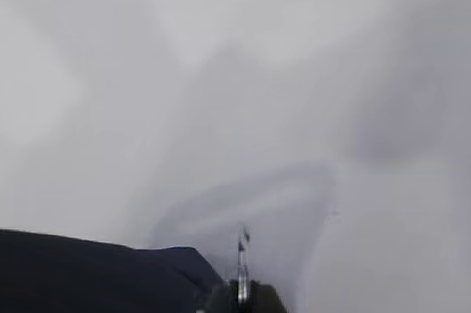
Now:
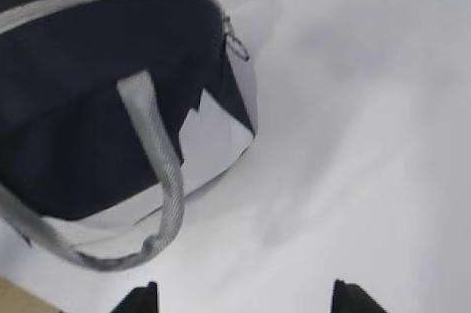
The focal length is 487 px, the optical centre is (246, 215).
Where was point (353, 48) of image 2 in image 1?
[465, 233]
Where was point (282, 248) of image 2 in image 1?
out of view
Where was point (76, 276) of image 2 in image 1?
out of view
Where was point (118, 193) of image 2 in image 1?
out of view
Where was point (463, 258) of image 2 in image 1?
out of view
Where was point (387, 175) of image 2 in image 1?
out of view
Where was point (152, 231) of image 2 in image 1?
out of view
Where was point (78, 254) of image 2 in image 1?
out of view
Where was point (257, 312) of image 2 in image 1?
out of view
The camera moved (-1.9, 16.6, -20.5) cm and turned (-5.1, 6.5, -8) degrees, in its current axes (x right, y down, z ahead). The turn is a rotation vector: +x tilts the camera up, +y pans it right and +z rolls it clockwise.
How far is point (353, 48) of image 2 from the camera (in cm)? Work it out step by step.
Same point in image 1: (465, 233)
Lens distortion: small
Corrected for the turn = (465, 233) rotated by (5.1, -6.5, 8) degrees = (400, 215)
Disparity in y = 215 − 48 = 167 px
Pixels from centre = 215 − 215 = 0 px
Depth = (focal length × move down − pixels from centre × move ahead) / disparity = (487 × 16.6 − 0 × (-20.5)) / 167 = (8084.2 − 0) / 167 = 8084.2 / 167 = 48.4 cm
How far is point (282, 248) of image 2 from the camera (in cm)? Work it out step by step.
Same point in image 1: out of view, so can't triangulate
Depth by eye ≈ 44.7 cm
